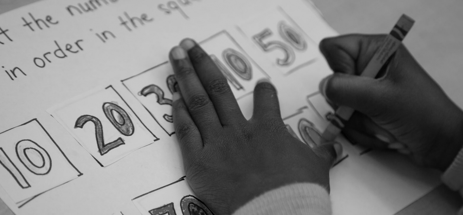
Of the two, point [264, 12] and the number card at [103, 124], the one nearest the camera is the number card at [103, 124].
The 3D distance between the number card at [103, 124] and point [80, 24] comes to 7.3 centimetres.
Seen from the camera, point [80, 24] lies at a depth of 32.6 centimetres.
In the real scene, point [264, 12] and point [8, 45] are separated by 16.9 centimetres, point to point.
